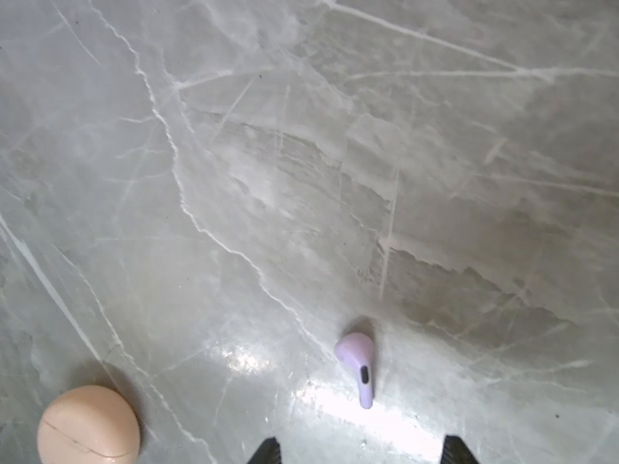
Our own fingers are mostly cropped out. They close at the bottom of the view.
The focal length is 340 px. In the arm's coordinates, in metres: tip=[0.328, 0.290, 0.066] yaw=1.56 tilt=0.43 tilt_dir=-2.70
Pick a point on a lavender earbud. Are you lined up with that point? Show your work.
Lavender earbud: at (355, 347)
Where the gripper would land: (381, 379)
Error right in the picture ≈ -0.011 m
Error up in the picture ≈ 0.014 m
Picture right, in the arm's axes = (cos(yaw), sin(yaw)) = (cos(1.56), sin(1.56)) = (0.011, 1.000)
Picture up, in the arm's axes = (-sin(yaw), cos(yaw)) = (-1.000, 0.011)
Move = error right · picture right + error up · picture up = -0.011 · (0.011, 1.000) + 0.014 · (-1.000, 0.011) = (-0.014, -0.011) m
New position = tip + move = (0.328, 0.290) + (-0.014, -0.011) = (0.314, 0.279) m
Length of the move = √((-0.014)² + (-0.011)²) = 0.018 m
Lined up (within 0.02 m)? 0.018 < 0.02, so yes
